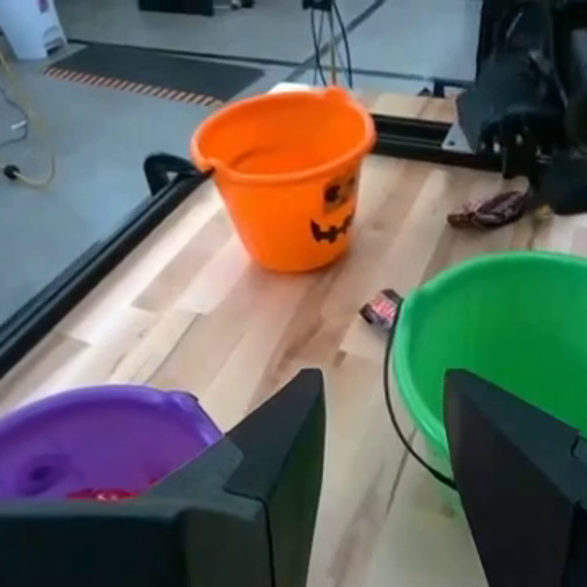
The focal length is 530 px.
What's the camera's distance to the purple bucket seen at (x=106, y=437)? A rough figure will do. Write numbers in words.

thirty centimetres

Is the gripper to the left of the purple bucket in the image? Return a boolean.

false

For alignment with the purple bucket, how much vertical motion in the tool frame does the gripper need? A rough figure will do. Write numbers in words.

down by twelve centimetres

